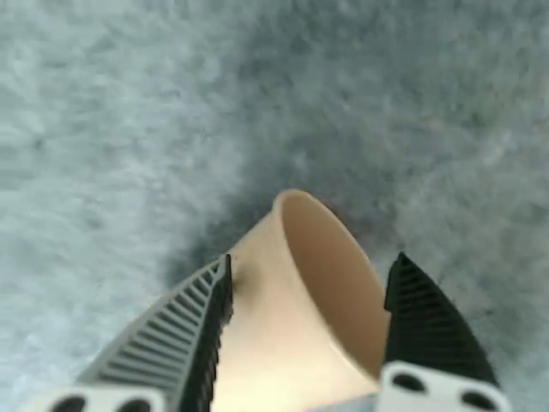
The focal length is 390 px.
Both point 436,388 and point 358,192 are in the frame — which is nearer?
point 436,388

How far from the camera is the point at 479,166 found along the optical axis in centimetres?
13.8

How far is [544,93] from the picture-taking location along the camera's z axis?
4.86 inches

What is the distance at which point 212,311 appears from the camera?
102 millimetres

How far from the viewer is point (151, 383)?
7.7 cm

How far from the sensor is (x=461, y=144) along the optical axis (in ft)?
0.439

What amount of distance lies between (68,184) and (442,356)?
0.138m

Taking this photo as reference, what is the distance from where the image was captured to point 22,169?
0.150 meters

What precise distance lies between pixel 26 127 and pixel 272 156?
9.4cm

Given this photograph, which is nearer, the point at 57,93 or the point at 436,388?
the point at 436,388

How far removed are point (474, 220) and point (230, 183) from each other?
9.6cm

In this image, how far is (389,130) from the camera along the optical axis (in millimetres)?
135

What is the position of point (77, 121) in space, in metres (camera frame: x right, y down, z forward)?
(-0.070, -0.030, 0.146)

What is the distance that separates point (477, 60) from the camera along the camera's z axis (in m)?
0.117

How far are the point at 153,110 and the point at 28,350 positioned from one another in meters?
0.142

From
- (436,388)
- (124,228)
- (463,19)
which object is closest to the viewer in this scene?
(436,388)

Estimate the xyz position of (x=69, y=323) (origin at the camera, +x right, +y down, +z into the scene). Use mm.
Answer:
(-93, 58, 186)

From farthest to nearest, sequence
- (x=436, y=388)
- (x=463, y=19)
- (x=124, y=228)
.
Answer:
(x=124, y=228) > (x=463, y=19) > (x=436, y=388)

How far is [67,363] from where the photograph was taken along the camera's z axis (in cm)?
20.1

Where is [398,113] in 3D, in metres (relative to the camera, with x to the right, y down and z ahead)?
(0.045, -0.029, 0.131)

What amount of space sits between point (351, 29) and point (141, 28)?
68mm

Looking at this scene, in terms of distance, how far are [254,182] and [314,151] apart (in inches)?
1.02

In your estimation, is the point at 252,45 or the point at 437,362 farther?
the point at 252,45
